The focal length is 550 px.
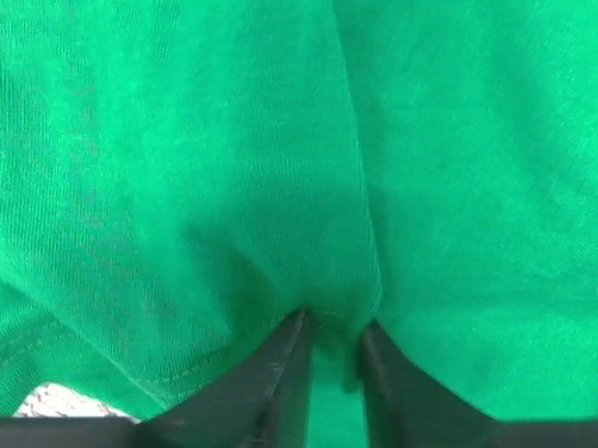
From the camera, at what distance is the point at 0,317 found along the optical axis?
158mm

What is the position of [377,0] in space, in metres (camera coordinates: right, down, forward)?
(0.015, -0.043, 0.109)

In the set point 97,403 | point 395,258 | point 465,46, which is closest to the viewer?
point 465,46

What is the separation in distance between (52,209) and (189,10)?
6.0 centimetres

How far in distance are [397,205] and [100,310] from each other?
0.084 m

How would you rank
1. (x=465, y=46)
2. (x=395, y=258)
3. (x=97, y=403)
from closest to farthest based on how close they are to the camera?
(x=465, y=46) < (x=395, y=258) < (x=97, y=403)

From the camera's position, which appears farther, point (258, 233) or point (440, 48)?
point (258, 233)

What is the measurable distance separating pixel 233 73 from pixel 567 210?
76 millimetres

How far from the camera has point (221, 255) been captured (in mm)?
138

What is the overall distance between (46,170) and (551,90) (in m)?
0.116

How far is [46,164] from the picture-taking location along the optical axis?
139 millimetres

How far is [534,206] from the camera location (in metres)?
0.115

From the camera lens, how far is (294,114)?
0.387ft

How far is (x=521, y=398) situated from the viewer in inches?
5.67

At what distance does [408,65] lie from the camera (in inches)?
4.43

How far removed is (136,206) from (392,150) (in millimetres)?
64

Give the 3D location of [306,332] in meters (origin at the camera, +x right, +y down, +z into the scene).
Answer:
(0.002, 0.027, 0.133)

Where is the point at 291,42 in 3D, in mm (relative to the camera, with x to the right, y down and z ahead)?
(-1, -36, 113)

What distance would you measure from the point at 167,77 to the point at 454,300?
8.5cm

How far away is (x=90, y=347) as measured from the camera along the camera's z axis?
0.161 m

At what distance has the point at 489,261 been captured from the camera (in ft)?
0.405

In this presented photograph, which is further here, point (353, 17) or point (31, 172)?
point (31, 172)
